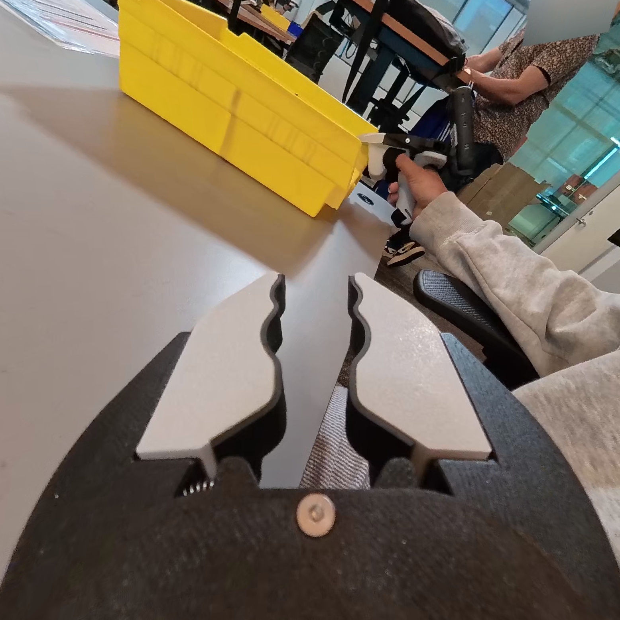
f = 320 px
Range to pixel x=344, y=399? [centimeters]
Its depth is about 24.1 cm.
In three-dimensional space, how far apart are pixel x=226, y=433 and pixel x=168, y=377? [centimeters]
I'd say 2.4 cm.
how far between pixel x=344, y=399 and pixel x=545, y=387
[centimeters]
15.7 cm
Relative to the camera, is pixel x=545, y=387 farther off than pixel x=127, y=148? Return a boolean.
False
Judging from the image, how far is pixel x=612, y=67 from pixel x=541, y=281? [centimeters]
Estimated: 590.8 cm.
